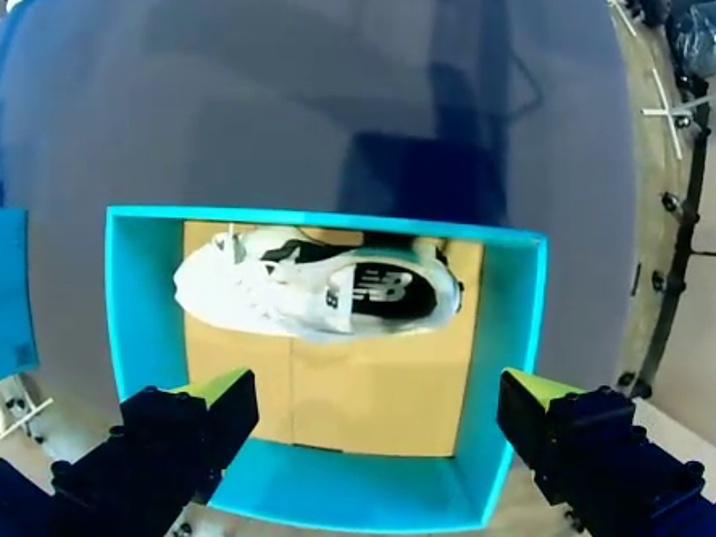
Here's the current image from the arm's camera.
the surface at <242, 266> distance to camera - 30.4cm
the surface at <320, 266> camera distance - 28.0cm
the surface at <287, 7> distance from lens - 34.9cm
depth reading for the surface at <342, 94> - 35.9cm
